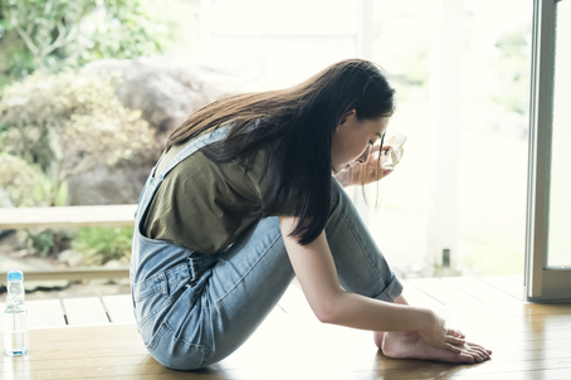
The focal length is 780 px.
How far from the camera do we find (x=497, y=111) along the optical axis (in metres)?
6.31

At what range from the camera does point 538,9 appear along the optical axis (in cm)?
270

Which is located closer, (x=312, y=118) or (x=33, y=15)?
(x=312, y=118)

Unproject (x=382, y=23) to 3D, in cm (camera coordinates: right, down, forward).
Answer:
(74, -127, 600)

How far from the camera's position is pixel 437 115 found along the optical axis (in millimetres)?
4062

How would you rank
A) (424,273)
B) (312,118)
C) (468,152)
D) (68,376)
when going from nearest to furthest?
(312,118) → (68,376) → (424,273) → (468,152)

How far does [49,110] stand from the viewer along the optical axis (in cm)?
552

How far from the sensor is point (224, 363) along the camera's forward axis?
2105 mm

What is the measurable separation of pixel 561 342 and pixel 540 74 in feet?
3.01

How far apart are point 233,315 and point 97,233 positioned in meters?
3.75

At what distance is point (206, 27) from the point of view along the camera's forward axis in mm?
5917

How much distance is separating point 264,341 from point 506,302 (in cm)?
97

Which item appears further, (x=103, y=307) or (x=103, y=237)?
(x=103, y=237)

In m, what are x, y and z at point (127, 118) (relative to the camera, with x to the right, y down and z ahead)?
(-1.11, -0.50, 5.46)

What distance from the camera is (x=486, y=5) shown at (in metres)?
6.03

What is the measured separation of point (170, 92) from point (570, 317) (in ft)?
11.7

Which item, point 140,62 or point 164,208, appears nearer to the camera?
point 164,208

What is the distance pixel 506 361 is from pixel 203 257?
893mm

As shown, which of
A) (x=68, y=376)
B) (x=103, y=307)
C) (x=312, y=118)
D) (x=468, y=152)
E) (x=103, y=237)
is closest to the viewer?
(x=312, y=118)

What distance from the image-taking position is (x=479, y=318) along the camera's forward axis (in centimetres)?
258

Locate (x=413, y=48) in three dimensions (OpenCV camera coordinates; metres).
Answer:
(0.98, -1.09, 6.11)

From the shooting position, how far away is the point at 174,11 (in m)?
5.85

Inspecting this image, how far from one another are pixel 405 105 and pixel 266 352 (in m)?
4.35
